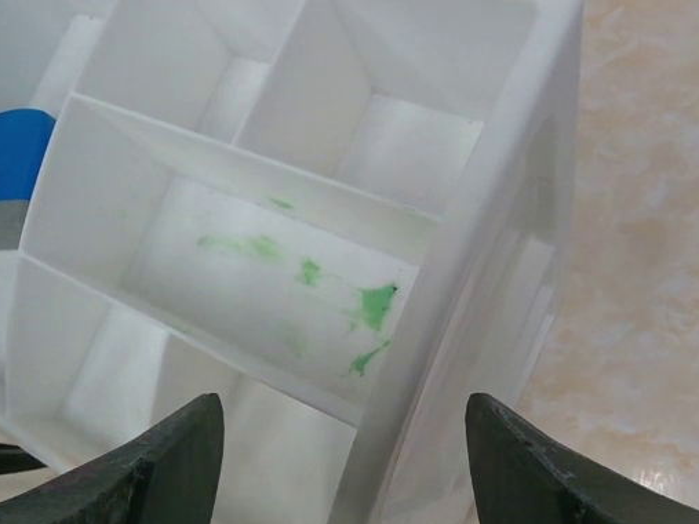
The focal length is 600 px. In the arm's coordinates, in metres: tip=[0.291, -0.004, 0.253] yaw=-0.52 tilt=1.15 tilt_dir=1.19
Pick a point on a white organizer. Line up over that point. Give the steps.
White organizer: at (288, 251)
Going straight down, the gripper lands at: (344, 406)
Offset right in the image ~ -0.031 m
Offset up in the image ~ 0.056 m
Image right, in the arm's axes = (cos(yaw), sin(yaw)) = (cos(-0.52), sin(-0.52)) = (0.868, -0.497)
Image up, in the arm's axes = (-sin(yaw), cos(yaw)) = (0.497, 0.868)
Move = offset right * image right + offset up * image up = -0.031 * (0.868, -0.497) + 0.056 * (0.497, 0.868) = (0.001, 0.064) m
Target = tip + move = (0.291, -0.004) + (0.001, 0.064) = (0.292, 0.060) m
Length of the move = sqrt(0.001**2 + 0.064**2) = 0.064 m
Lined up before moving (within 0.02 m)? 0.064 >= 0.02, so no
